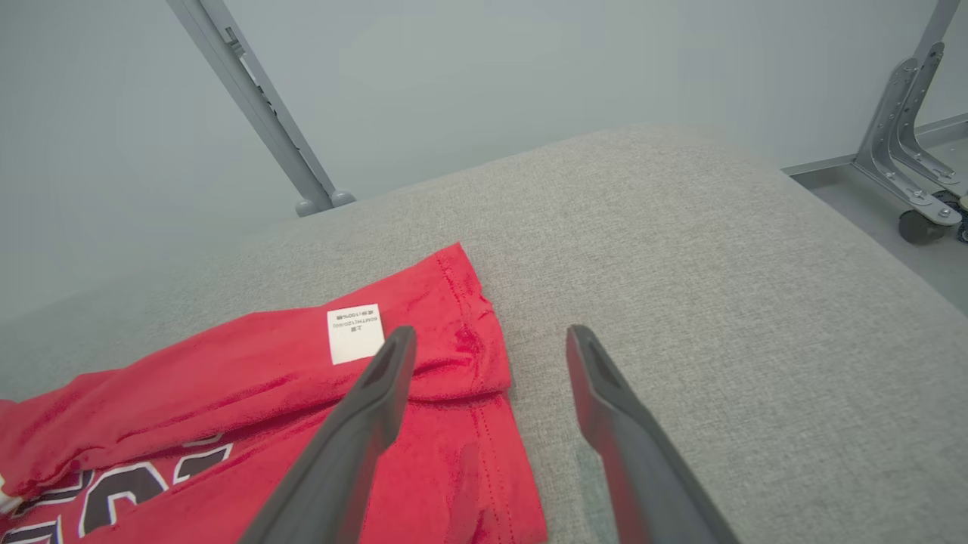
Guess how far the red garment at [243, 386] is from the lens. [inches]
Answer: Estimated at 7.5 inches.
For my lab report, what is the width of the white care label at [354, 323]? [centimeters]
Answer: 2.8 centimeters, roughly.
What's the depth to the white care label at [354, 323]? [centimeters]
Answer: 19.5 centimeters or so.
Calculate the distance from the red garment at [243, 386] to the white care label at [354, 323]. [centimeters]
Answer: 6.5 centimeters or so.
